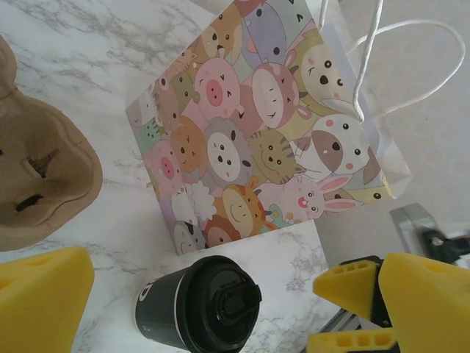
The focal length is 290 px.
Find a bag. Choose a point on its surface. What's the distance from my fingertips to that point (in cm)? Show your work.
Where the fingertips would meet: at (236, 265), depth ≈ 9.5 cm
Bag: at (255, 146), depth ≈ 26.5 cm
Forward = object depth - fingertip depth = 26.5 - 9.5 = 17.0 cm
Right of the fingertips ≈ 1.8 cm
Down from the fingertips ≈ -5.6 cm
Total distance = √(forward² + right² + down²) = √(17.0² + 1.8² + (-5.6)²) = 18.0 cm
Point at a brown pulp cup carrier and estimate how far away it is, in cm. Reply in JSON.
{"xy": [51, 173], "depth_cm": 25.5}
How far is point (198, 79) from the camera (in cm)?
29.1
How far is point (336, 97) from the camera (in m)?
0.209
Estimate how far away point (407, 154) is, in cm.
61.0
